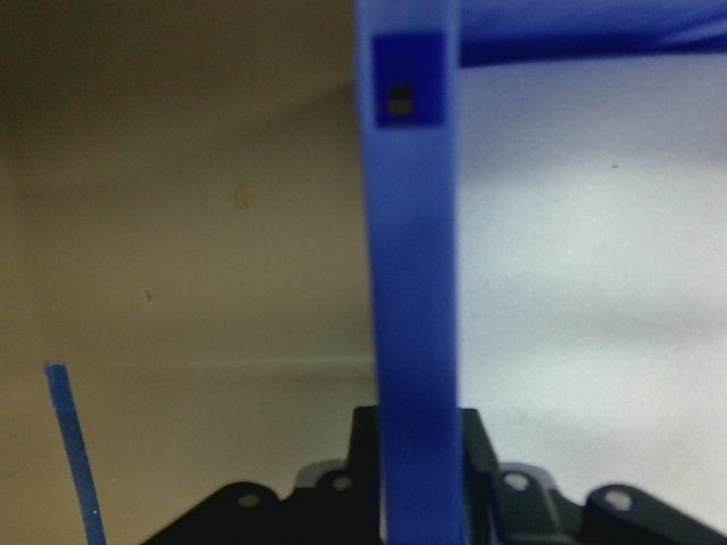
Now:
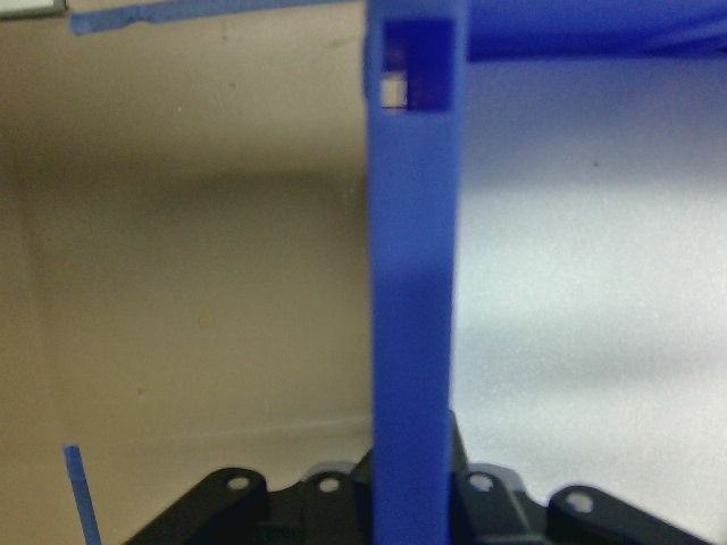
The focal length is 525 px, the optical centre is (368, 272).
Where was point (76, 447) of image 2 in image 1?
[62, 367]
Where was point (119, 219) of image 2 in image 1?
[120, 37]
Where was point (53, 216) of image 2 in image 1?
[26, 28]
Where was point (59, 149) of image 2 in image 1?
out of view
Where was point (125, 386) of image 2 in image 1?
[126, 289]
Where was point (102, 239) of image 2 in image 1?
[96, 67]
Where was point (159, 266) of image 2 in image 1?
[176, 114]
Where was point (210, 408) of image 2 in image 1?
[242, 328]
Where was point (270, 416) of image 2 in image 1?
[324, 345]
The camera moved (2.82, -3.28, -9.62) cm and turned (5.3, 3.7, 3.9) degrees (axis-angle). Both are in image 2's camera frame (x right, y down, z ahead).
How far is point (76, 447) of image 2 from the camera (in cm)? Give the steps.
Match in image 1: (62, 367)
Lens distortion: small
With the camera's turn undone = (62, 367) rotated by (-5.3, -3.7, -3.9) degrees = (16, 447)
Shift in x = 16 - 76 = -60 px
Pixels from centre = 16 - 368 = -352 px
Depth = (focal length * move right - pixels from centre * move ahead) / shift = (525 * 2.82 - (-352) * (-9.62)) / (-60) = (1480.5 - 3386.24) / (-60) = -1905.74 / (-60) = 31.8 cm
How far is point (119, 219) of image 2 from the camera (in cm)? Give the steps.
Match in image 1: (120, 37)
Lens distortion: small
With the camera's turn undone = (120, 37) rotated by (-5.3, -3.7, -3.9) degrees = (73, 105)
Shift in y = 105 - 219 = -114 px
Pixels from centre = 105 - 272 = -167 px
Depth = (focal length * move down - pixels from centre * move ahead) / shift = (525 * (-3.28) - (-167) * (-9.62)) / (-114) = (-1722 - 1606.54) / (-114) = -3328.54 / (-114) = 29.2 cm
